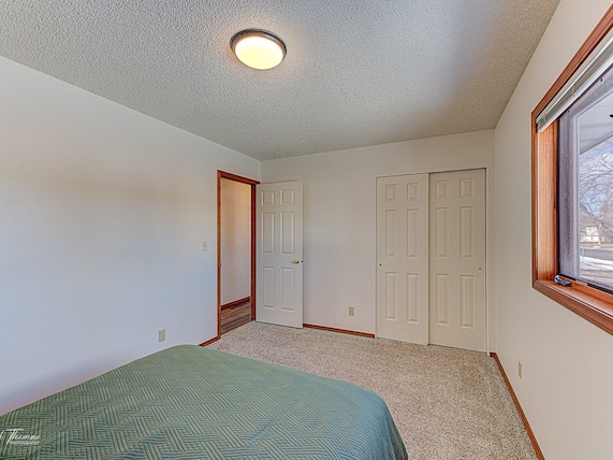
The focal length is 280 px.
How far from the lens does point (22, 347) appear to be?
1812 millimetres

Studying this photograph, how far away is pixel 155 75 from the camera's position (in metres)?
1.95

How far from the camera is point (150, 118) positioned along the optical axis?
2.67 meters

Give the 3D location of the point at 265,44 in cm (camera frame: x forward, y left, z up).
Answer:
(155, 23, 104)

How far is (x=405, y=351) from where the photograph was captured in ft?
9.82

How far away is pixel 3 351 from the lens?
1737 mm

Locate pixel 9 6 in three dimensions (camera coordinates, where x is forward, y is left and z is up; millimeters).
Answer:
(1369, 1460, 1095)

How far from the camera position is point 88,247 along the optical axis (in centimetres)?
218

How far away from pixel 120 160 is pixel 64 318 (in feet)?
4.33

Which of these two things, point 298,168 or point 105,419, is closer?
point 105,419

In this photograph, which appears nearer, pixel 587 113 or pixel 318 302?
pixel 587 113

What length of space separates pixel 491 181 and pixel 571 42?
1890 millimetres

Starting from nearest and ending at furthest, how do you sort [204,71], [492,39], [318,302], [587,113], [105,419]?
1. [105,419]
2. [587,113]
3. [492,39]
4. [204,71]
5. [318,302]

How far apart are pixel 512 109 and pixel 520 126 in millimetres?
288

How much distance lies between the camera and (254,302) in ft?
13.7

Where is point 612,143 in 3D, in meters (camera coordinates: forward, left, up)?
(1.03, -1.17, 0.33)

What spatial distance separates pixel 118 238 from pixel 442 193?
131 inches

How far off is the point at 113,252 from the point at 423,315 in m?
3.23

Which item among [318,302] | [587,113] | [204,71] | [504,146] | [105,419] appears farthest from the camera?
[318,302]

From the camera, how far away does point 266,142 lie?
11.0ft

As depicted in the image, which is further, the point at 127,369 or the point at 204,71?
the point at 204,71

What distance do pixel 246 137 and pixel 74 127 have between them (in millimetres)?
1533

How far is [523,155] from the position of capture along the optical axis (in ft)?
6.32
